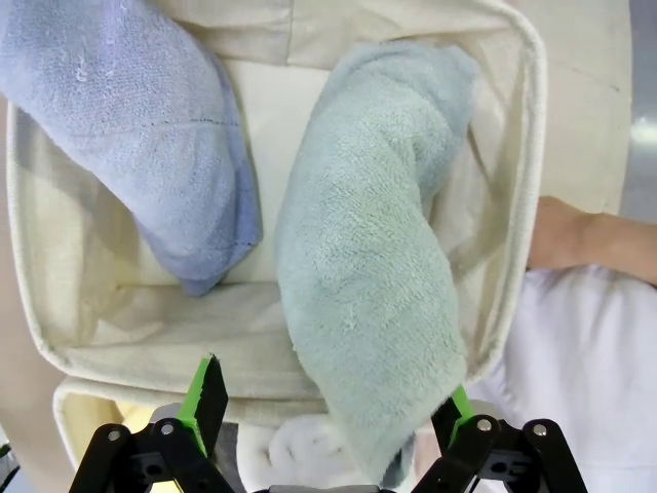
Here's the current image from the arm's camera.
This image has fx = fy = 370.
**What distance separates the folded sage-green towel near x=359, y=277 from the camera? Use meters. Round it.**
Roughly 0.13m.

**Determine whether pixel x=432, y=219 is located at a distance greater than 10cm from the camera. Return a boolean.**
true

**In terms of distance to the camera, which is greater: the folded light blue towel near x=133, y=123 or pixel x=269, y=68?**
Pixel x=269, y=68, by depth.

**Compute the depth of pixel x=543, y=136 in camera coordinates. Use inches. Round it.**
Maybe 7in.

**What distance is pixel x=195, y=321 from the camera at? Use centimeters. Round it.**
It's roughly 25cm from the lens.

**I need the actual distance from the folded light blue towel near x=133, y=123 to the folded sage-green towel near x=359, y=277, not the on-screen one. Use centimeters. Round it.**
It's about 12cm.

